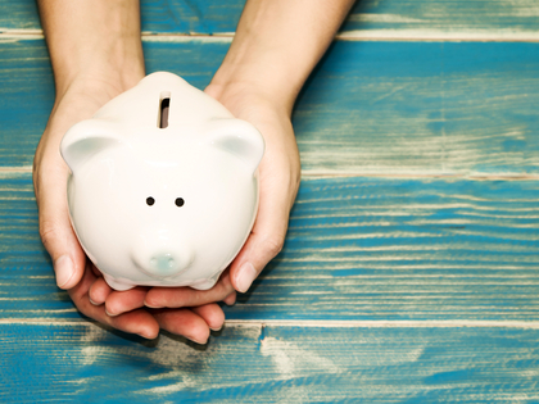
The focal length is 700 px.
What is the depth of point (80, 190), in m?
0.35
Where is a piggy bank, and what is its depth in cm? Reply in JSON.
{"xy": [163, 185], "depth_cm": 34.0}
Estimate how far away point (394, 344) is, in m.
0.48
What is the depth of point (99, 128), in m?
0.34
